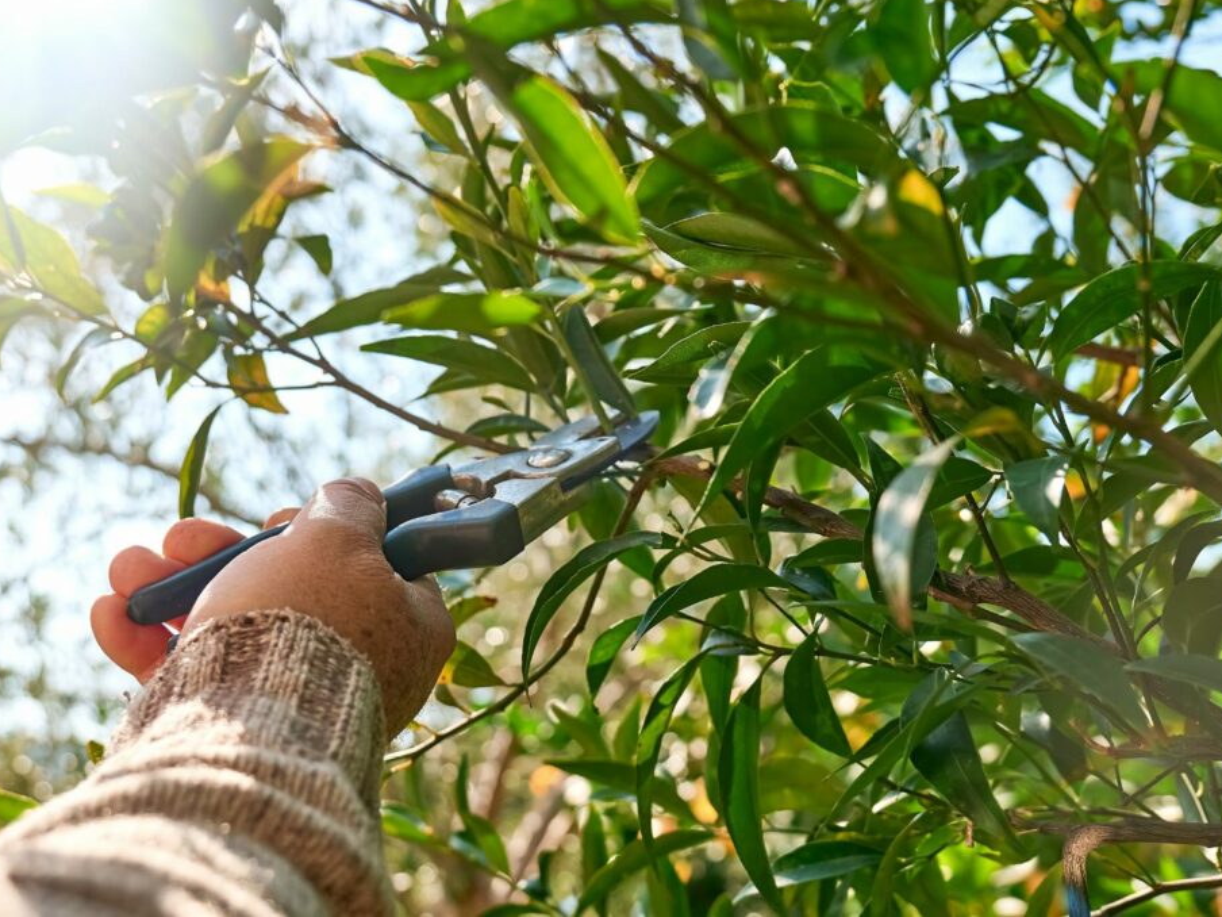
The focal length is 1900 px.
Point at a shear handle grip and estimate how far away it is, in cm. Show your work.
Location: (203, 572)
Endpoints: (126, 612), (449, 487)
Apparent size = sqrt((449 - 126)^2 + (612 - 487)^2) = 346 px
Physical size ≈ 12.8 cm
Distance from the camera = focal length * physical size / apparent size = 1900 * 12.8 / 346 = 70.3 cm
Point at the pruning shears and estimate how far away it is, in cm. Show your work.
Location: (454, 511)
Endpoints: (131, 616), (654, 429)
Apparent size = sqrt((654 - 131)^2 + (616 - 429)^2) = 555 px
Physical size ≈ 19.9 cm
Distance from the camera = focal length * physical size / apparent size = 1900 * 19.9 / 555 = 68.1 cm
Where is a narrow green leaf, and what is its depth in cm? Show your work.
Location: (656, 741)
Endpoints: (645, 843), (694, 655)
Apparent size = sqrt((694 - 645)^2 + (843 - 655)^2) = 194 px
Physical size ≈ 6.6 cm
Distance from the camera = focal length * physical size / apparent size = 1900 * 6.6 / 194 = 64.6 cm
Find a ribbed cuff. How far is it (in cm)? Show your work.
Location: (273, 691)
Endpoints: (162, 667), (381, 713)
Apparent size = sqrt((381 - 162)^2 + (713 - 667)^2) = 224 px
Physical size ≈ 6.6 cm
Distance from the camera = focal length * physical size / apparent size = 1900 * 6.6 / 224 = 56.0 cm
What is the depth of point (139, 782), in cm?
49.5
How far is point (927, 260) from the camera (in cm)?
45.8
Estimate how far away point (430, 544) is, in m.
0.653
